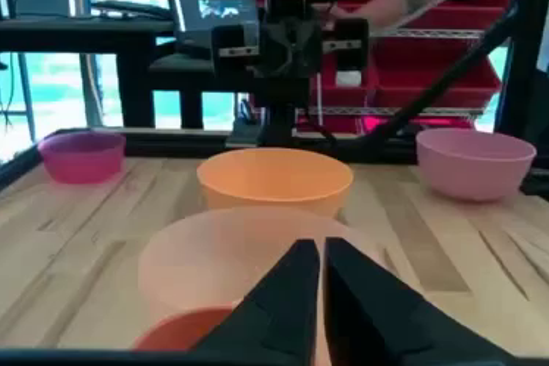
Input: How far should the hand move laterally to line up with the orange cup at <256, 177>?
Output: left by 1.2 inches
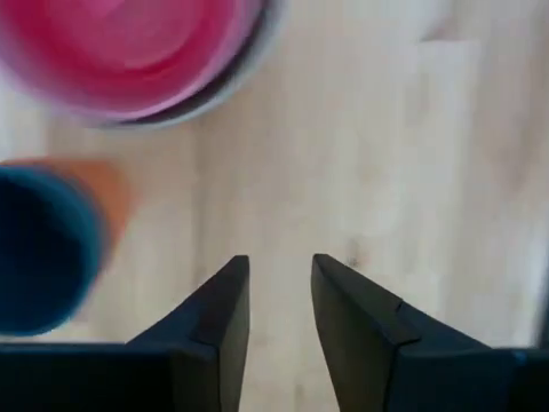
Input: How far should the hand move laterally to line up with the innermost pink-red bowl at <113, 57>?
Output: left by 3.6 inches
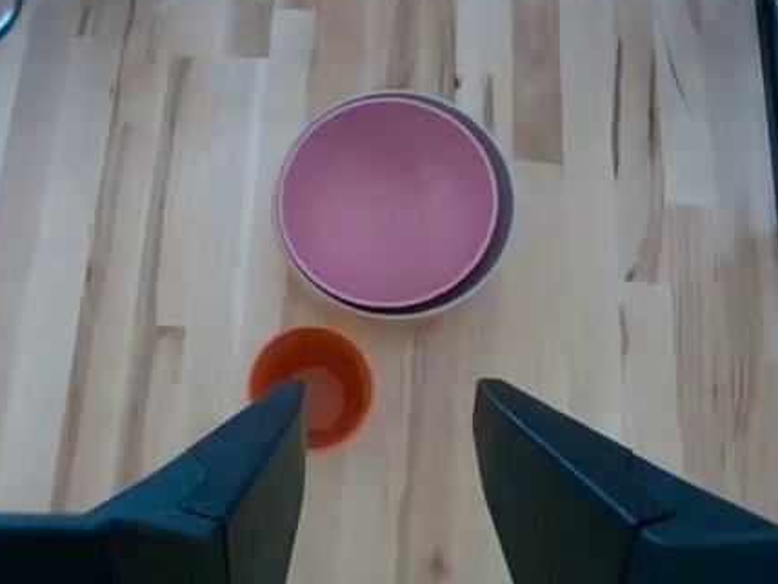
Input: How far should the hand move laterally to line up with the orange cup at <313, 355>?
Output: left by 1.0 inches
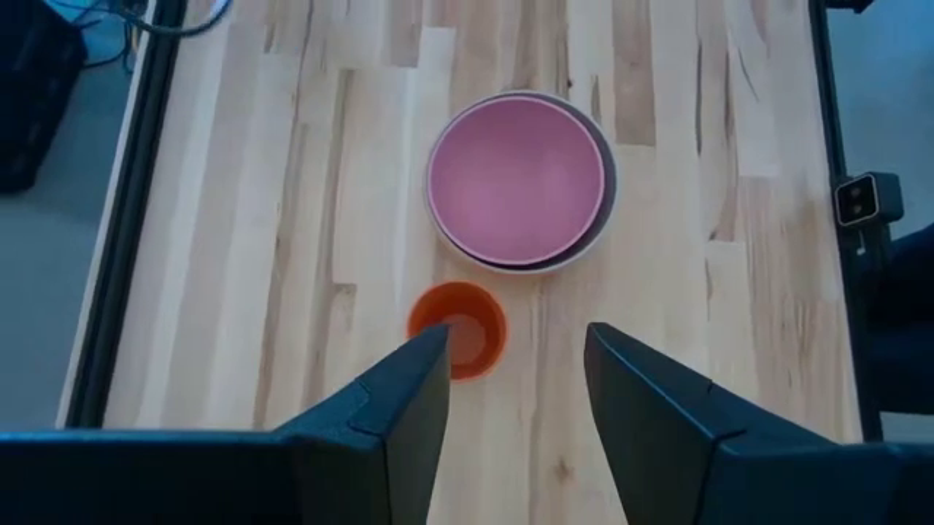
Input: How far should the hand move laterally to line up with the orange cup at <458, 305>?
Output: left by 0.9 inches
